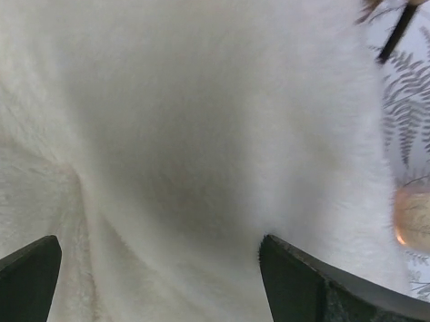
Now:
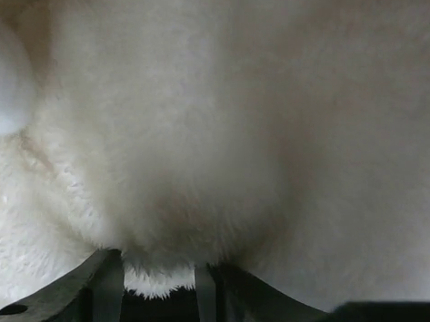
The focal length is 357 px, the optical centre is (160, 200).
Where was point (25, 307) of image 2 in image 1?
on the gripper
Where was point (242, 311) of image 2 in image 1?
on the gripper
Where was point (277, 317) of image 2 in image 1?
on the gripper
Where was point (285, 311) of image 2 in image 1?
on the gripper
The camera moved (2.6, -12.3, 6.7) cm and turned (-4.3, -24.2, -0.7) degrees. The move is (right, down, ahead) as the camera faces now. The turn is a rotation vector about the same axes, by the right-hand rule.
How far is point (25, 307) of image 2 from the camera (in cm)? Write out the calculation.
Same point in image 1: it moves with the camera, so can't triangulate
Estimated depth ≈ 7.7 cm
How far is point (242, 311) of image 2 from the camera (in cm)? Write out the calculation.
Same point in image 1: it moves with the camera, so can't triangulate
Estimated depth ≈ 7.5 cm
